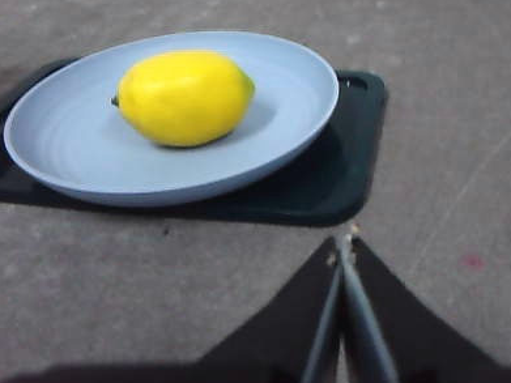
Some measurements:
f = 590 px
- Which has more distance from the camera: the lemon or the plate? Answer in a sentence.
- The plate lies farther out.
- What's the lemon's width in inches? Tell me briefly.
- 3.0 inches, roughly.
